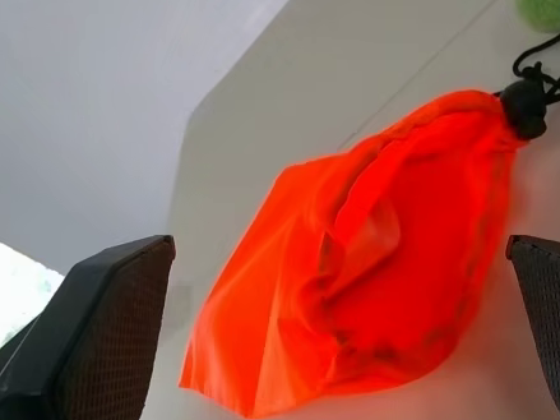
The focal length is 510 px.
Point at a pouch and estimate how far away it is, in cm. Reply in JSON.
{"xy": [373, 254], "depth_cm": 16.6}
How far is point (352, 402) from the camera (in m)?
0.19
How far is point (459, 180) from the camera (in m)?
0.18
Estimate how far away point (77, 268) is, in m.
0.08
